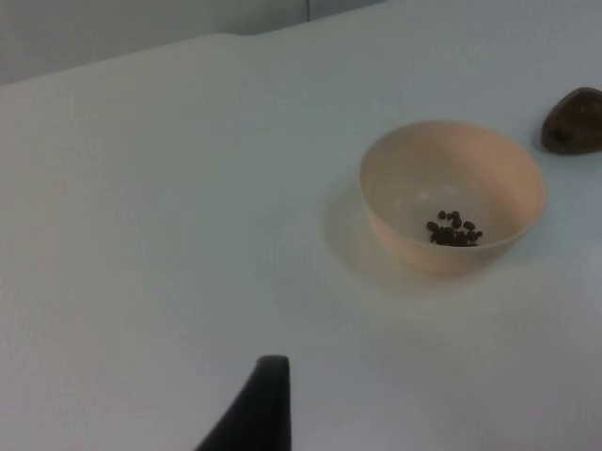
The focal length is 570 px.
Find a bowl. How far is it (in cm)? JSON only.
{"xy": [427, 168], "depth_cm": 52.3}
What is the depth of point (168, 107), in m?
0.640
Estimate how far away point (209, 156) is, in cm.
58.6
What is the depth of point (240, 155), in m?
0.585
